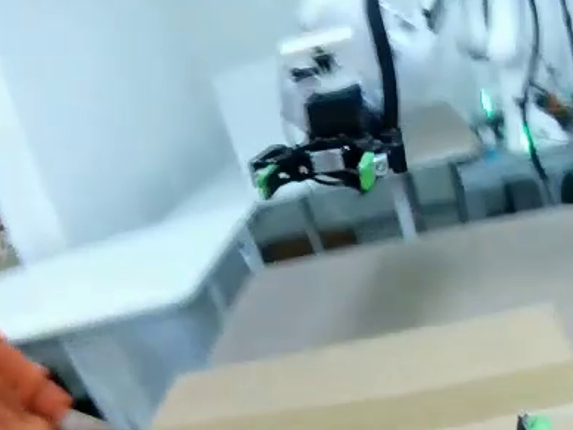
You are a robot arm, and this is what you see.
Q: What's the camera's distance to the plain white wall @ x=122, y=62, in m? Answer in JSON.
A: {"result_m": 2.39}
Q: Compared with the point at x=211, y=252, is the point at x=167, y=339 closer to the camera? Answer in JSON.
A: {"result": false}
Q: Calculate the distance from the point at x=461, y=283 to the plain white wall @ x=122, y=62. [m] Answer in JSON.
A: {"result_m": 2.15}
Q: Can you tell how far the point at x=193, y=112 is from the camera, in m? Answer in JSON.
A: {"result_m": 3.02}
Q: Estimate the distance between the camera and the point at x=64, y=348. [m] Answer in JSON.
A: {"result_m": 2.03}
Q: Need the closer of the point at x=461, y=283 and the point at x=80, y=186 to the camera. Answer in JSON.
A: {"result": "point at x=461, y=283"}
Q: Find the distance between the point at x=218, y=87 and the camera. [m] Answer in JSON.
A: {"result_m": 2.09}
